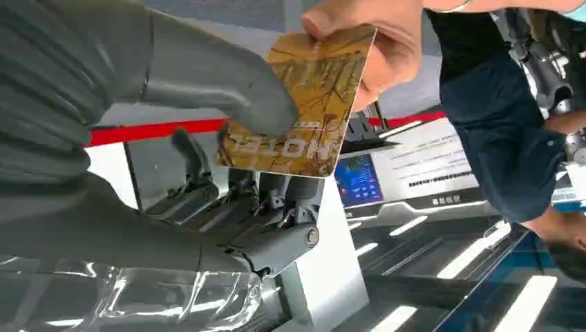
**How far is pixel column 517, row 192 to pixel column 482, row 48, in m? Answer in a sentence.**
From pixel column 517, row 192 to pixel column 482, row 48 it is 0.599 m.

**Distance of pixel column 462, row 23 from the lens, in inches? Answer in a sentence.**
From where the picture was taken, pixel column 462, row 23 is about 48.6 in away.

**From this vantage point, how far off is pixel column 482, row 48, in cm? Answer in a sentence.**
Pixel column 482, row 48 has a depth from the camera of 120.8 cm.

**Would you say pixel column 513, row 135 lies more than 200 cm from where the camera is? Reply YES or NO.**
NO.

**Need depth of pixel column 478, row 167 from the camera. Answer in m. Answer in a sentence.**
The distance from the camera to pixel column 478, row 167 is 1.273 m.

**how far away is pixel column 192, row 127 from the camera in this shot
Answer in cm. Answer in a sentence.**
From the viewpoint of this photo, pixel column 192, row 127 is 106.1 cm away.

